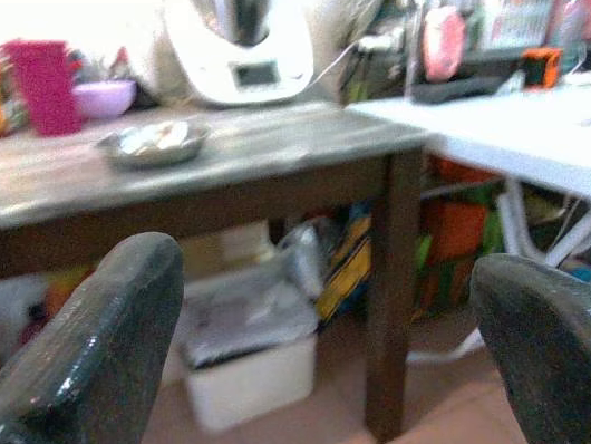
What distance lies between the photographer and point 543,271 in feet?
0.271

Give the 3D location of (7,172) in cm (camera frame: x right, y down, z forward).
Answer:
(-41.4, -7.1, 64.6)

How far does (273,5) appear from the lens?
1.066 m

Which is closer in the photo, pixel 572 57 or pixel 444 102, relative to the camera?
pixel 444 102

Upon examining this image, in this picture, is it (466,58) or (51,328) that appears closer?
(51,328)

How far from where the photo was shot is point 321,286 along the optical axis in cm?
116.8

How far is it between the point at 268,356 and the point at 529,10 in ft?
3.500

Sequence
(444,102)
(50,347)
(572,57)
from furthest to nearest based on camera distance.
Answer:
1. (572,57)
2. (444,102)
3. (50,347)

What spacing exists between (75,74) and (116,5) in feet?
0.712

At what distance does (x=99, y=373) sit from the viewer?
62 mm

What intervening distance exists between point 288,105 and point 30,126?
1.790 ft

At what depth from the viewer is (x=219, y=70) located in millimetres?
972

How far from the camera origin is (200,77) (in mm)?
957

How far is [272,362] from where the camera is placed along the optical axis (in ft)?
3.515

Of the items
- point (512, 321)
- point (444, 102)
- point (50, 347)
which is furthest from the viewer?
point (444, 102)

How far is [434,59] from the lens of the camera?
1000 mm

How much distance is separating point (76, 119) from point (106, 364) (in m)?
0.921

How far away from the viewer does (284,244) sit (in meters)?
1.274

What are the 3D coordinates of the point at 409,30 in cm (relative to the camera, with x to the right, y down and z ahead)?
(26.7, -44.7, 105.5)

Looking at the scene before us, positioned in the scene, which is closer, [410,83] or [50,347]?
[50,347]

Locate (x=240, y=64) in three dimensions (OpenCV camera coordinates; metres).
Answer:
(-0.120, -0.344, 0.990)

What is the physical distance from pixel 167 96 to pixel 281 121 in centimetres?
44.1

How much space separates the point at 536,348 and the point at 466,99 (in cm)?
99.7
